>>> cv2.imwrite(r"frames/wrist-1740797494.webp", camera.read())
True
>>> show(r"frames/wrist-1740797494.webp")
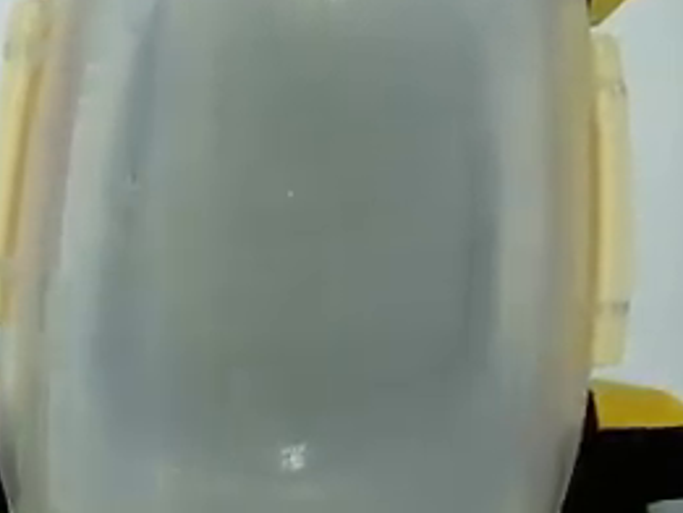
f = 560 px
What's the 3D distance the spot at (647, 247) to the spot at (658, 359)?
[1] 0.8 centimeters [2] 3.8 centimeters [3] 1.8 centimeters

[2]

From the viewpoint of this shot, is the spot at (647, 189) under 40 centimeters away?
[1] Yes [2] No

[1]

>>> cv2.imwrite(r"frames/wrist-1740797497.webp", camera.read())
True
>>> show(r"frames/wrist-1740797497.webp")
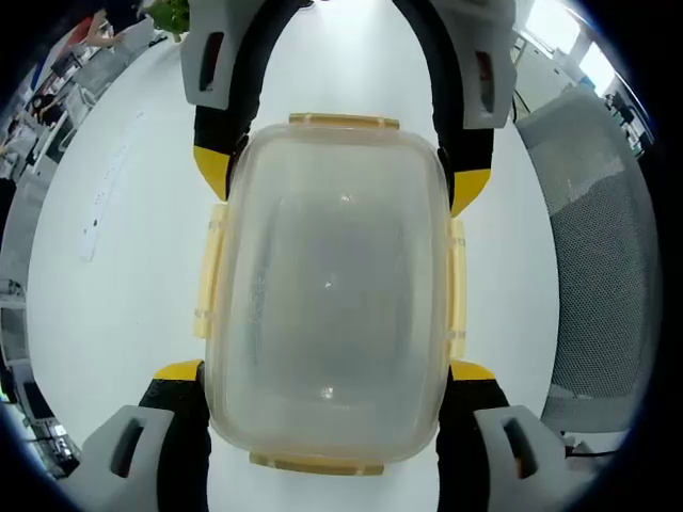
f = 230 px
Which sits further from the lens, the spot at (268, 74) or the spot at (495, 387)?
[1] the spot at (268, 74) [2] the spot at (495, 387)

[1]

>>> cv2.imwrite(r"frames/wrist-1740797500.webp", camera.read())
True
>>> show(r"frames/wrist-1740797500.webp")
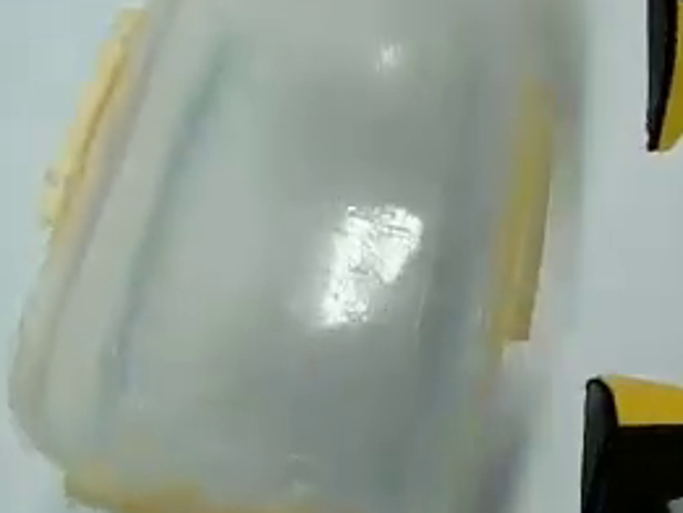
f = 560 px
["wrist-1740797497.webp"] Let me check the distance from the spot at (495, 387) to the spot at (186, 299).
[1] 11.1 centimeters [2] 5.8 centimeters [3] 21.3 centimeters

[3]

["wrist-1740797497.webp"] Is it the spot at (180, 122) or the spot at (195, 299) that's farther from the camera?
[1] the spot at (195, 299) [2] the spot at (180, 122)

[2]

